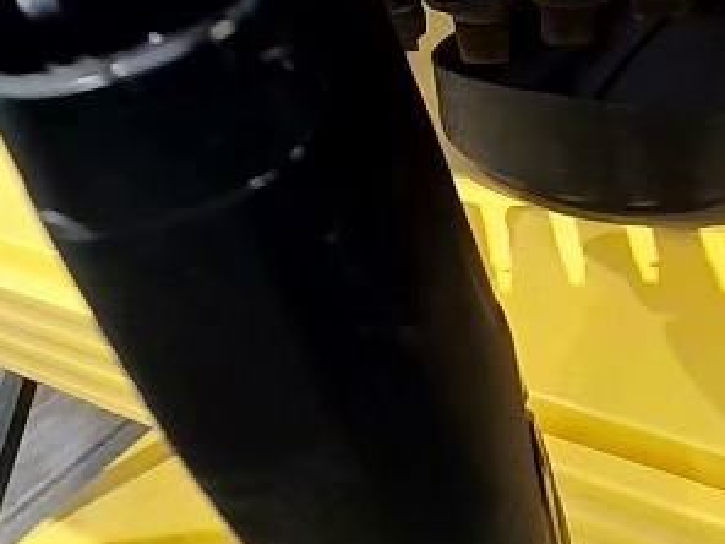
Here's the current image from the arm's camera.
depth order the point at (x=353, y=506) vs the point at (x=611, y=405) - farther = The point at (x=611, y=405).
the point at (x=620, y=481) z distance from camera = 15.3 centimetres.
Euclidean the point at (x=557, y=535)–the point at (x=353, y=506) = 3.1 centimetres.
nearer of the point at (x=701, y=454) and the point at (x=557, y=535) = The point at (x=557, y=535).
Distance (the point at (x=253, y=344), the point at (x=620, y=481)) = 11.6 centimetres.
